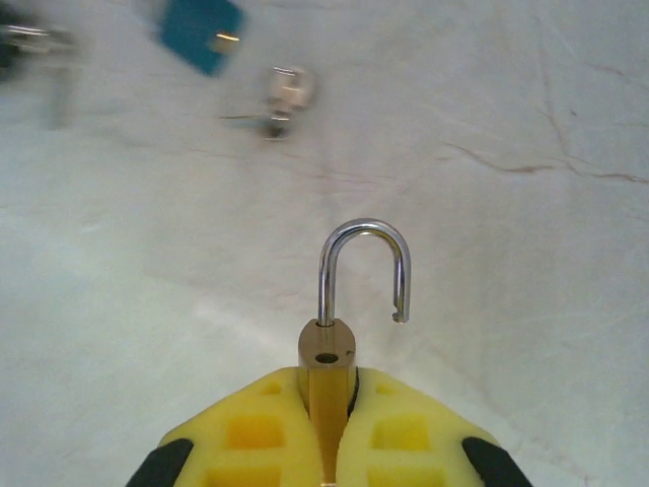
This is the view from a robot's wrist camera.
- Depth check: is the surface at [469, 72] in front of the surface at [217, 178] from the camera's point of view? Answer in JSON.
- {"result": true}
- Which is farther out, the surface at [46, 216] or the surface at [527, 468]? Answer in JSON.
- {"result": "surface at [46, 216]"}
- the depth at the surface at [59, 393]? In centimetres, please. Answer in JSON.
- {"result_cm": 17.3}
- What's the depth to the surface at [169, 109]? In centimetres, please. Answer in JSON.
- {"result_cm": 14.8}
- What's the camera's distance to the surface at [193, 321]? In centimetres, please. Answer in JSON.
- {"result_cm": 15.0}
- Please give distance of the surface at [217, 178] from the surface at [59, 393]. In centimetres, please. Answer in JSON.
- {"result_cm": 12.2}
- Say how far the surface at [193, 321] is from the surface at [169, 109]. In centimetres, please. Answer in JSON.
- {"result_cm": 8.0}
